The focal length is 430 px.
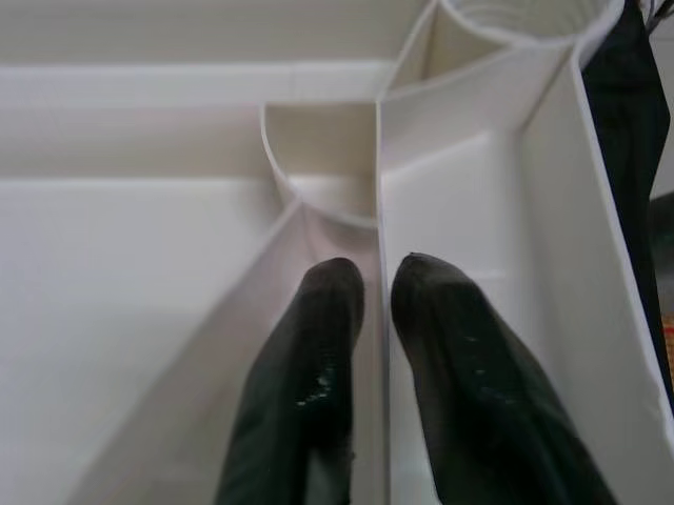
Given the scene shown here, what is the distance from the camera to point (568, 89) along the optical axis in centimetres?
13.1

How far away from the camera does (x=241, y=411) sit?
0.062 m

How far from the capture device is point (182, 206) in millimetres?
157

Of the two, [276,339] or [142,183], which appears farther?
[142,183]

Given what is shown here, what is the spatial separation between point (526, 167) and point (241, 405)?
12.2cm

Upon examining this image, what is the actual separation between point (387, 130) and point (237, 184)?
57 mm

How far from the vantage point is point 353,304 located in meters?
0.077

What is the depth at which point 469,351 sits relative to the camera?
6.3 centimetres

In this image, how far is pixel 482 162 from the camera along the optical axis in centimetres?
14.5

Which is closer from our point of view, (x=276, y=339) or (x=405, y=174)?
(x=276, y=339)

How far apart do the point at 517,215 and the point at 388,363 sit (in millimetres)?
71

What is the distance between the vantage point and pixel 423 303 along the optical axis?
7.7 centimetres

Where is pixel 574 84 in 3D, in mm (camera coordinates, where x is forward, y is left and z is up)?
(129, -72, 51)

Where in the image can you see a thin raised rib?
(381, 210)

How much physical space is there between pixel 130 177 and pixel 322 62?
0.280 ft

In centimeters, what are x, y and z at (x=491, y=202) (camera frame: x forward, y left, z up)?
(13.9, -4.9, 1.6)

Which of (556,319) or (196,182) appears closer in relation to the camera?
(556,319)

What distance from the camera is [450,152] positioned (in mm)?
148
